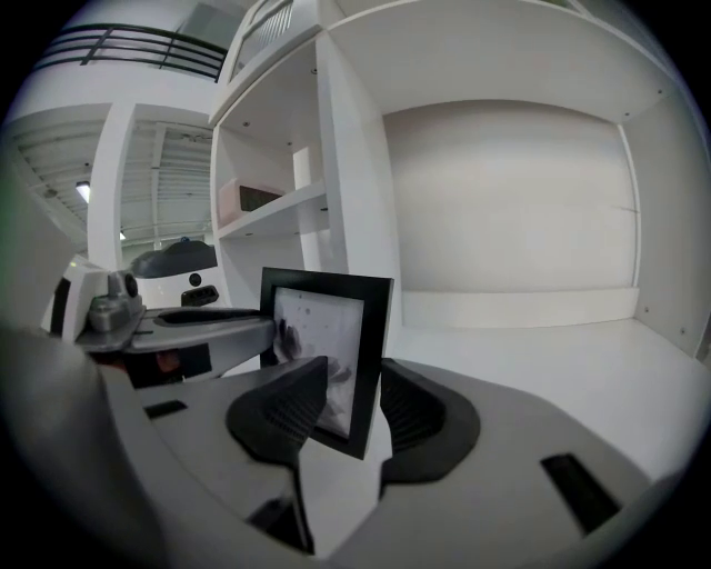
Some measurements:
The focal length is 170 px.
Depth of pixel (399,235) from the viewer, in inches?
approximately 16.0 inches

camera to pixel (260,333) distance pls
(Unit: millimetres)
approximately 109 millimetres

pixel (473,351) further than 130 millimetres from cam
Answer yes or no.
yes

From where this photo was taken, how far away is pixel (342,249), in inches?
approximately 5.7 inches

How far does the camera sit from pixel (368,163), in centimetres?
approximately 19.3 centimetres

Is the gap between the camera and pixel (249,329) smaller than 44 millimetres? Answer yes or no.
no

